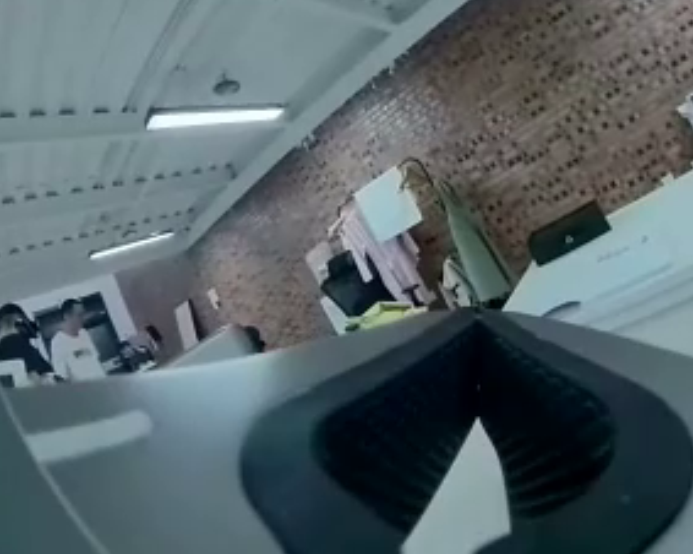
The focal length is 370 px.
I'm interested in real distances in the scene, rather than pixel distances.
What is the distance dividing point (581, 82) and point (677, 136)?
81.2cm

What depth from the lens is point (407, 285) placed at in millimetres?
3180

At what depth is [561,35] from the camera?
190.4 cm

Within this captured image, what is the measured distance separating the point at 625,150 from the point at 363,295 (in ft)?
7.696

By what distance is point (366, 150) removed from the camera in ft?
11.367

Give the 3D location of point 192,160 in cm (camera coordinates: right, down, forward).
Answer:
(-190.4, -125.6, 446.0)

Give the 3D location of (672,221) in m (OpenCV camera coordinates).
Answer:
(0.701, -0.064, 0.613)

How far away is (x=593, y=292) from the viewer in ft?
2.041

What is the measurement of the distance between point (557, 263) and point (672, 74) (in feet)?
6.723

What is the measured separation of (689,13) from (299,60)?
10.879 feet

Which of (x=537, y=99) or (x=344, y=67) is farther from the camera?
(x=344, y=67)

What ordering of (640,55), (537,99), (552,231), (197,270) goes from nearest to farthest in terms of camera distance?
(552,231), (640,55), (537,99), (197,270)

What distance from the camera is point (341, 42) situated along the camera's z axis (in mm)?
3043

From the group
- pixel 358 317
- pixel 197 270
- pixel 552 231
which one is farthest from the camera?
pixel 197 270

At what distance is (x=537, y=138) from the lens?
7.750 ft

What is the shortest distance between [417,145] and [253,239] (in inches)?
113.98

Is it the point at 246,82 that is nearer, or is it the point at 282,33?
the point at 282,33

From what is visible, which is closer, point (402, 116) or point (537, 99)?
point (537, 99)

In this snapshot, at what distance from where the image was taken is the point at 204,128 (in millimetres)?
3779

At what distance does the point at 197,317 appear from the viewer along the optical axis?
7461mm

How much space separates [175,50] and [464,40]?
2.186m

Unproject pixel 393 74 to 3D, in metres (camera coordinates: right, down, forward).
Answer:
(0.332, -1.758, 2.961)

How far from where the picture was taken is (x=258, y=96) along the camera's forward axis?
11.611 feet
